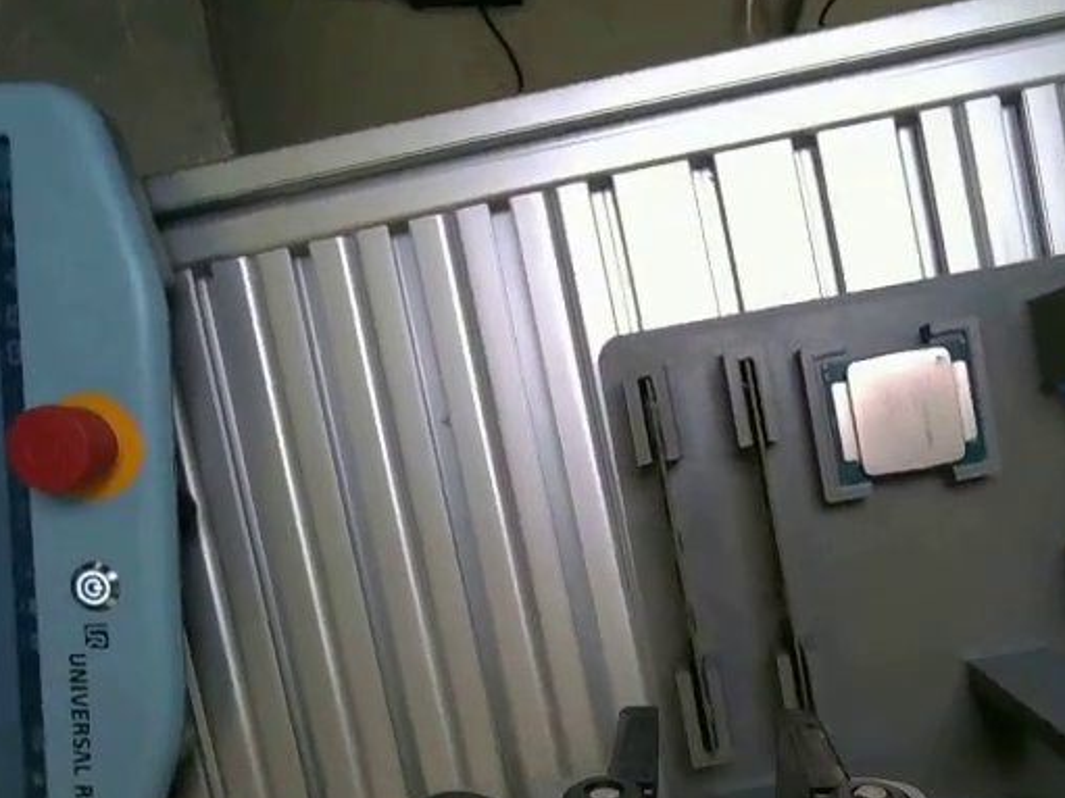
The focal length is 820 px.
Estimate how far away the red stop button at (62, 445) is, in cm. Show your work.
Real size: about 2.8 cm
Edge pixels: (62, 407), (62, 492)
Apparent size = 492 - 407 = 85 px
Depth = focal length * real size / apparent size = 820 * 2.8 / 85 = 27.0 cm
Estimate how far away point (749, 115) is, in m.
0.314
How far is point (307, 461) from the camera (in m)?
0.325
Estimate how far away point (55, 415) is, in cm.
26.8
